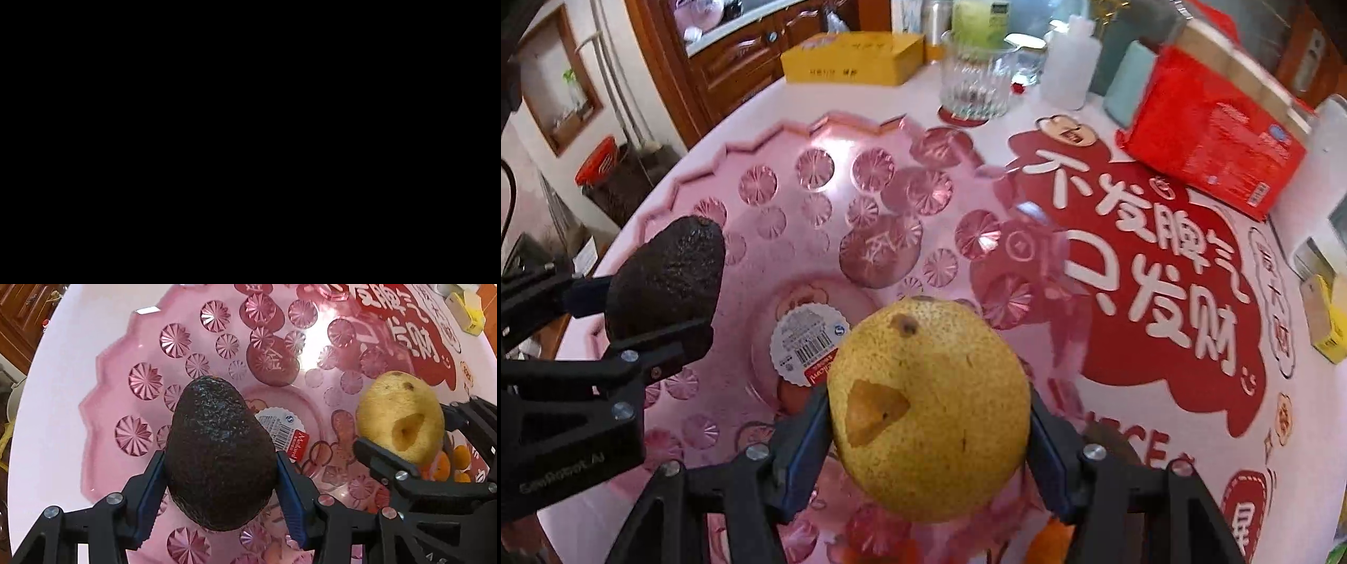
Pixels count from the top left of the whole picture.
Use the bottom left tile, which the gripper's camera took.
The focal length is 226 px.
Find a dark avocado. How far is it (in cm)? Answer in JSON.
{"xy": [219, 455], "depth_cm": 9.0}
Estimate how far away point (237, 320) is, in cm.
20.0
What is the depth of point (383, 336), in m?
0.162
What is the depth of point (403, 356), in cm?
15.0
